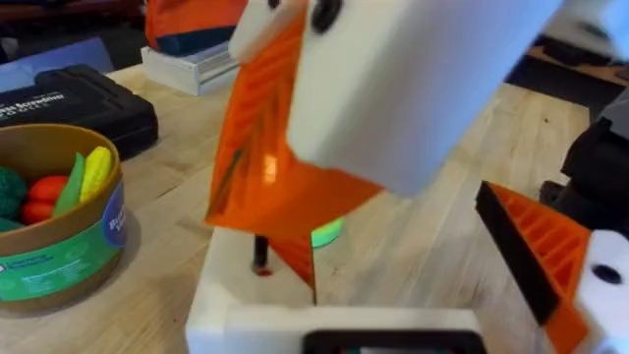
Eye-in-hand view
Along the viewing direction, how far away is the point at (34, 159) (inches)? 12.7 in
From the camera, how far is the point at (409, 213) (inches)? 16.9 in
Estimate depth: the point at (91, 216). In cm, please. 25.8 cm
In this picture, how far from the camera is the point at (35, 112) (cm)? 39.5 cm
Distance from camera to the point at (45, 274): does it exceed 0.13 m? Yes
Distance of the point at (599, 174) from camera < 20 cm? No
